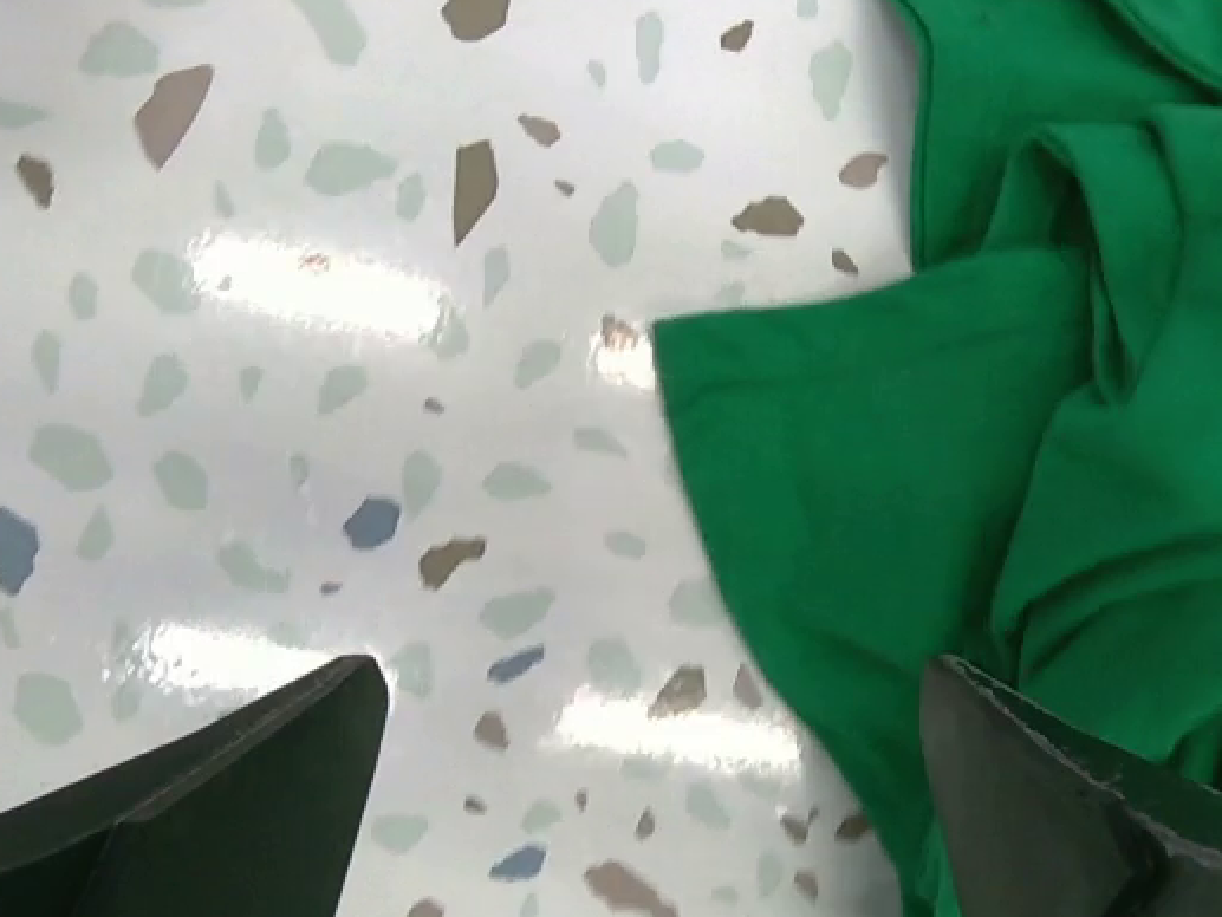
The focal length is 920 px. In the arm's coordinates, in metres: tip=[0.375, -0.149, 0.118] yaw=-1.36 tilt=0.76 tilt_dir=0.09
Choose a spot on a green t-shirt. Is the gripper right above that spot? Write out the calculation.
Green t-shirt: pixel (1112, 459)
Going straight down, the gripper lands at: (615, 581)
Error right in the image ~ 0.106 m
Error up in the image ~ 0.035 m
Image right, in the arm's axes = (cos(yaw), sin(yaw)) = (cos(-1.36), sin(-1.36)) = (0.209, -0.978)
Image up, in the arm's axes = (-sin(yaw), cos(yaw)) = (0.978, 0.209)
Move = error right * image right + error up * image up = 0.106 * (0.209, -0.978) + 0.035 * (0.978, 0.209) = (0.056, -0.096) m
Goal = tip + move = (0.375, -0.149) + (0.056, -0.096) = (0.431, -0.245) m
Length of the move = sqrt(0.056**2 + (-0.096)**2) = 0.111 m
Lined up (within 0.02 m)? 0.111 >= 0.02, so no
